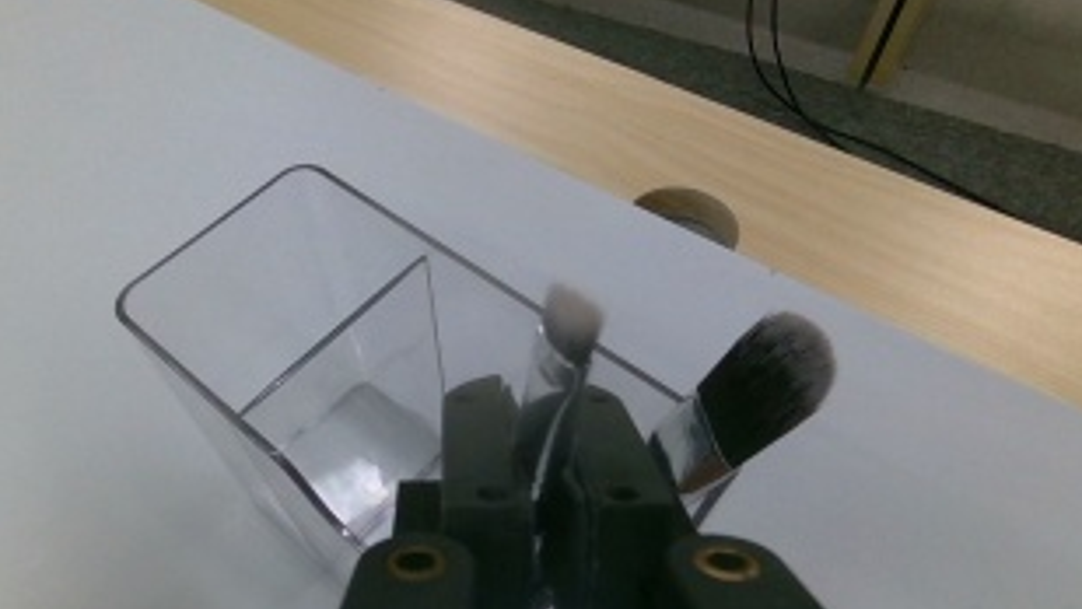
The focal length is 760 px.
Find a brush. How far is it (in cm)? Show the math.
Position in the image: (765, 386)
Edge pixels: (707, 374), (773, 442)
Size in the image = √((773 - 707)² + (442 - 374)²) = 95 px
Real size ≈ 1.7 cm
Depth = focal length × real size / size in the image = 760 × 1.7 / 95 = 13.6 cm
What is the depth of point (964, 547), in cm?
23.0
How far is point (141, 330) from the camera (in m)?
0.17
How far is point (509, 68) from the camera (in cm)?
39.7
